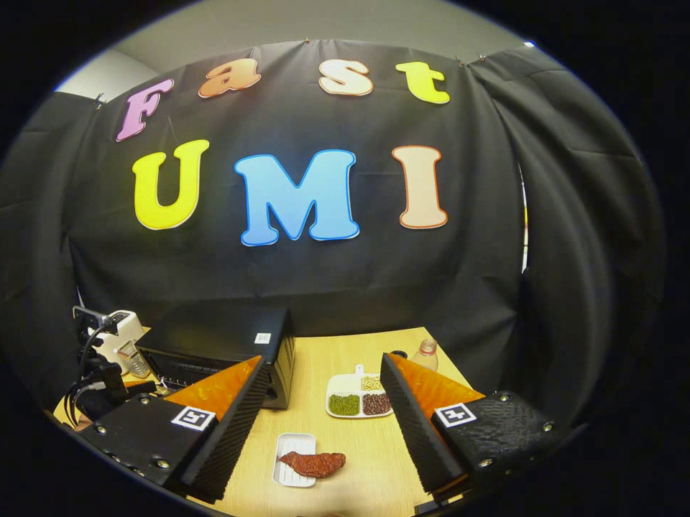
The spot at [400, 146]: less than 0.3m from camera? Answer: nope
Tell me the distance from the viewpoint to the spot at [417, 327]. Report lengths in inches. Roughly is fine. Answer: about 29in
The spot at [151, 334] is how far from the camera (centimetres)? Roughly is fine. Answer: about 37cm
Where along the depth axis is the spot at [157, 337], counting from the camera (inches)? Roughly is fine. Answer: about 14in
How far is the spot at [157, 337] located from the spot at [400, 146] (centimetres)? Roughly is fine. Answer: about 88cm
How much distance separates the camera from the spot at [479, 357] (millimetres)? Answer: about 712mm
